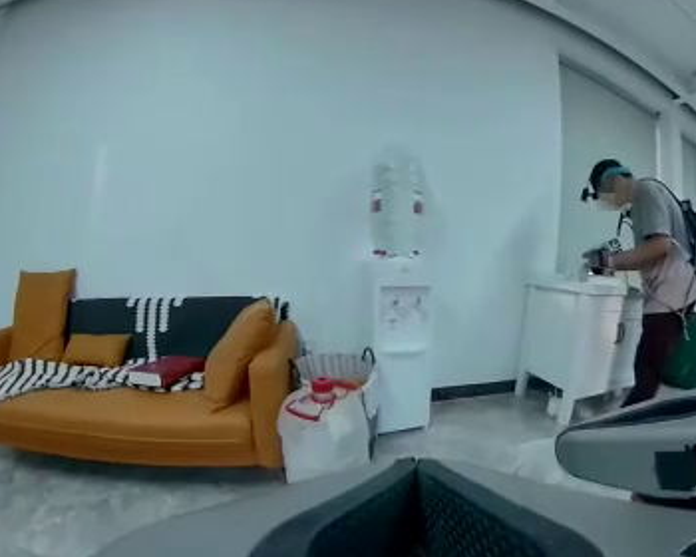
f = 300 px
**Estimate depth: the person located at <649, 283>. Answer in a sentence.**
I'd estimate 0.94 m.

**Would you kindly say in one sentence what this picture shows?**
It shows a pale-walled room with an orange sofa, a water dispenser and a masked person working at a white cabinet, seen from behind a gripper.

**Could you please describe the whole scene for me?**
An orange sofa with cushions, a dark throw and a striped cloth stands against a plain pale wall, next to a basket and a white container with a red cap. A white water dispenser with a large clear bottle on top is in the middle. On the right, a person in a cap and face mask stands at a white cabinet, and parts of a gripper show along the bottom edge.

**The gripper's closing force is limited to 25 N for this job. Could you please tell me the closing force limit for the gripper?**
The gripper's closing force limit is 25 N.

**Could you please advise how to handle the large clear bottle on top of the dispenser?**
Keep it steady and avoid squeezing it.

